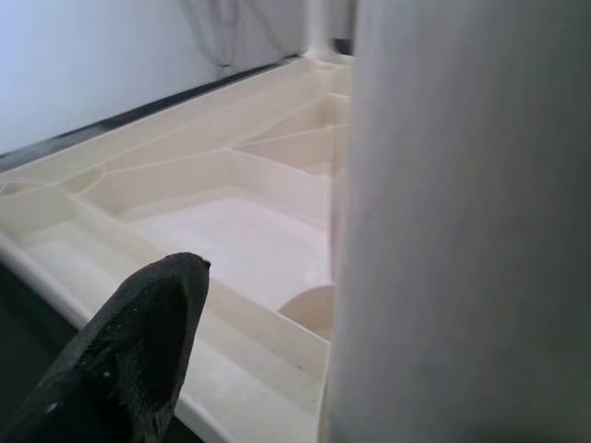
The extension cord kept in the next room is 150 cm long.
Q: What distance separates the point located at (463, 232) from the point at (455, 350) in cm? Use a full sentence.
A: The point located at (463, 232) and the point at (455, 350) are 1.9 centimetres apart.
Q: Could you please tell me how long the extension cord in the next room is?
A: 150 cm
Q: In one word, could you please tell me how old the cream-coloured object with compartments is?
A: Unknown
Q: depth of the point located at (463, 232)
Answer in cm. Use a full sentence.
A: The depth of the point located at (463, 232) is 5.3 centimetres.
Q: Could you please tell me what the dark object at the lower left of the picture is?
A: A black gripper finger
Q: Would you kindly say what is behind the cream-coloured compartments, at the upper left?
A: A pale wall-like surface
